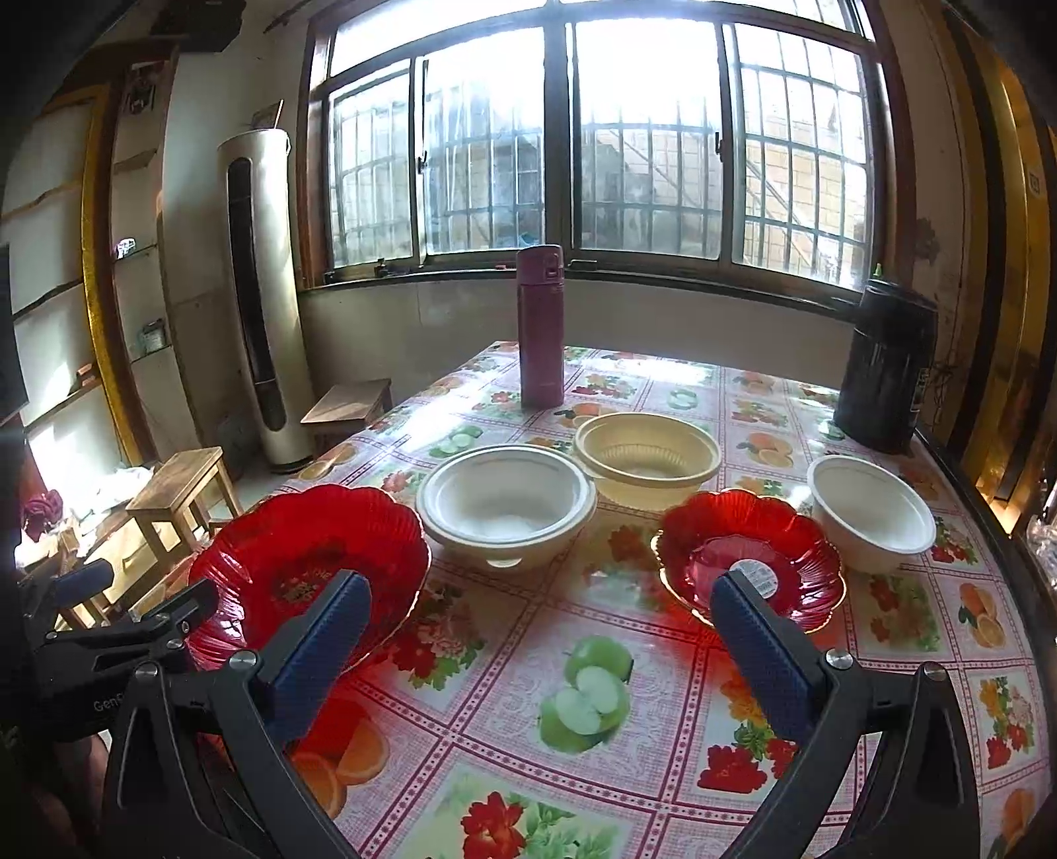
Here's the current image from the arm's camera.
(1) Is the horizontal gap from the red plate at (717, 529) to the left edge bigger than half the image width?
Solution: yes
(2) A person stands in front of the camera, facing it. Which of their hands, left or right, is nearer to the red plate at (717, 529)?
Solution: left
